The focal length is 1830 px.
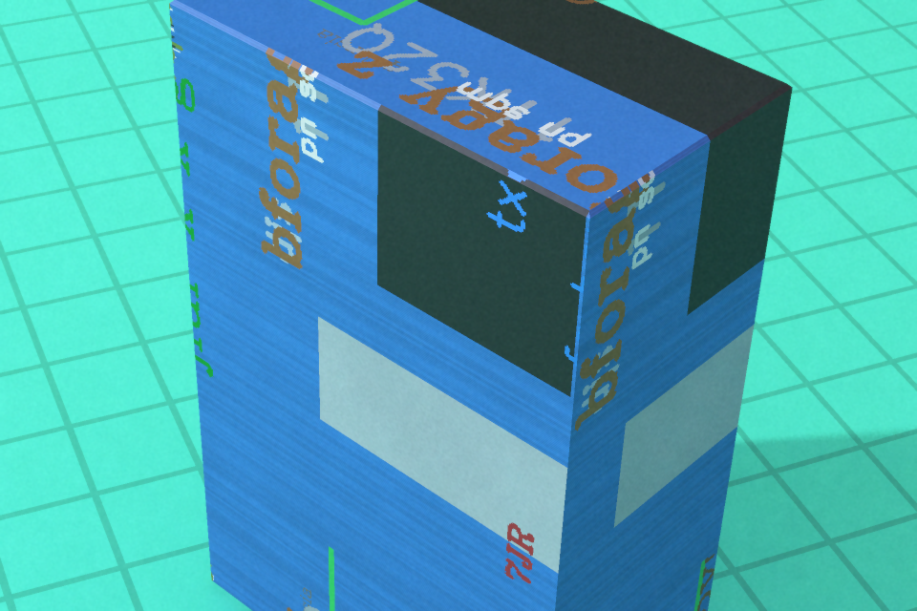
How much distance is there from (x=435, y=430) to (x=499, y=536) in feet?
0.076

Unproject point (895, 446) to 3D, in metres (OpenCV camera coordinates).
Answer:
(0.113, 0.037, 0.475)

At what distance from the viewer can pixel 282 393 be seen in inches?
14.59

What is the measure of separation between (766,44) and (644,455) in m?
0.334

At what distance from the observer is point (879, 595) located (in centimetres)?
43.2

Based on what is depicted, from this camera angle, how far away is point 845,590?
1.422 feet

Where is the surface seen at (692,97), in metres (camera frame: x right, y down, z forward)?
(0.040, -0.036, 0.314)

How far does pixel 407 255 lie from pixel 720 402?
74 mm

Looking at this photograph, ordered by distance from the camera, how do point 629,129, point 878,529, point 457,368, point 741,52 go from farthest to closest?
point 741,52
point 878,529
point 457,368
point 629,129

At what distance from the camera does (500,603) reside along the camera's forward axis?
350mm

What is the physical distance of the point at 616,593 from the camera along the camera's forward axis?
357 mm

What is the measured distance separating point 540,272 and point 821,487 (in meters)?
0.187

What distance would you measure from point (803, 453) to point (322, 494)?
150mm

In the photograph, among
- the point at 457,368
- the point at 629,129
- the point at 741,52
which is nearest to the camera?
the point at 629,129

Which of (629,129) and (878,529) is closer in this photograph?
(629,129)

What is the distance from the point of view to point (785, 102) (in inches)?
12.61

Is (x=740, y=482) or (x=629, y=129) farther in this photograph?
(x=740, y=482)

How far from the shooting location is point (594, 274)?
11.60 inches

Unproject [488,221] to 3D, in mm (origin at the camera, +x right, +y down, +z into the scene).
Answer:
(5, -14, 303)

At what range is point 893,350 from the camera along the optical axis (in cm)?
50.7

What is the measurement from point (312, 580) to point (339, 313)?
0.258 feet

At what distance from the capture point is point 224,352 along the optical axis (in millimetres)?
379
